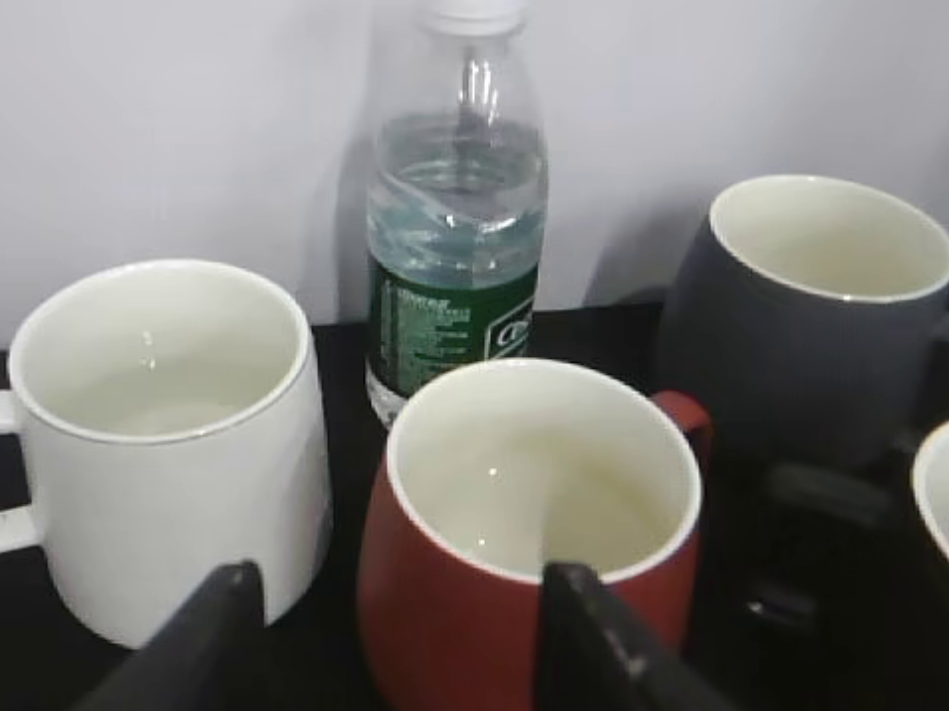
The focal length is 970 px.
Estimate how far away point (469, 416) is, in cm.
25.9
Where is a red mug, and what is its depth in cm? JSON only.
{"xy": [527, 545], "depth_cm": 27.1}
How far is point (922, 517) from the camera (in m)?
0.216
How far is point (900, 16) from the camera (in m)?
0.355
